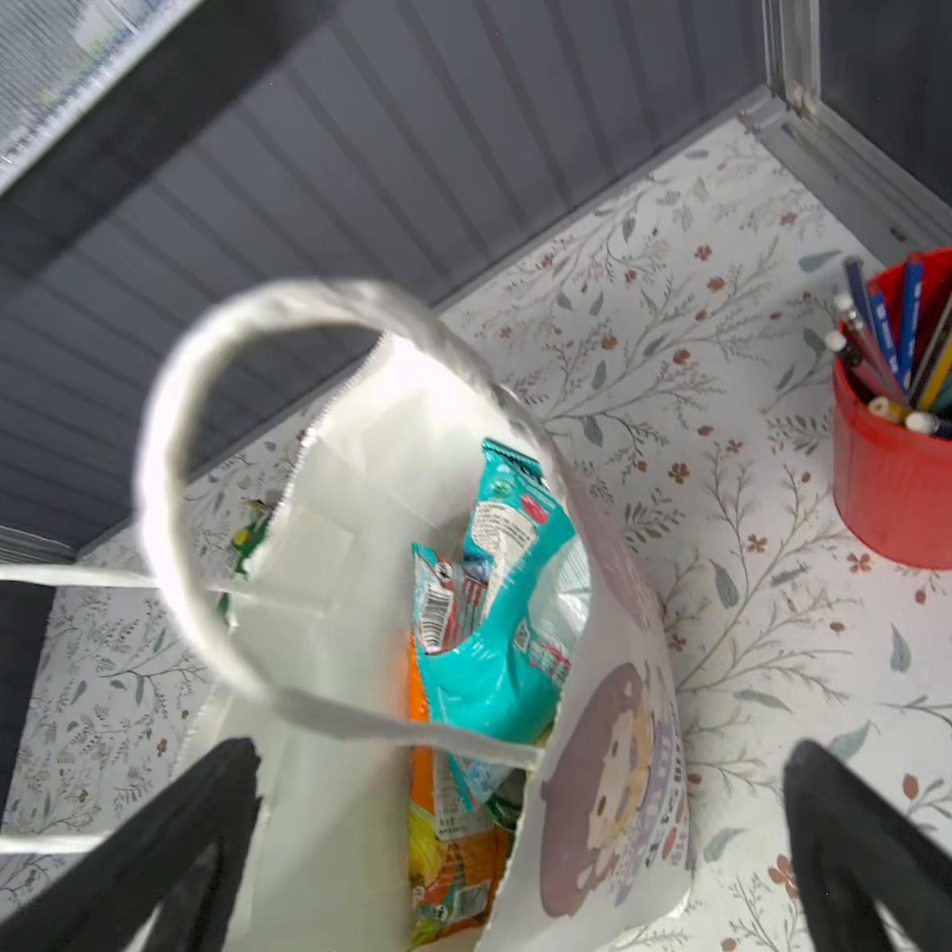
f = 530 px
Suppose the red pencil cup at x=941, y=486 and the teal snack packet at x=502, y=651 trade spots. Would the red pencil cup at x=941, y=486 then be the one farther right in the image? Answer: no
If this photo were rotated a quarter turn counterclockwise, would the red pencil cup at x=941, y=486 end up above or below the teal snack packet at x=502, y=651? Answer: above
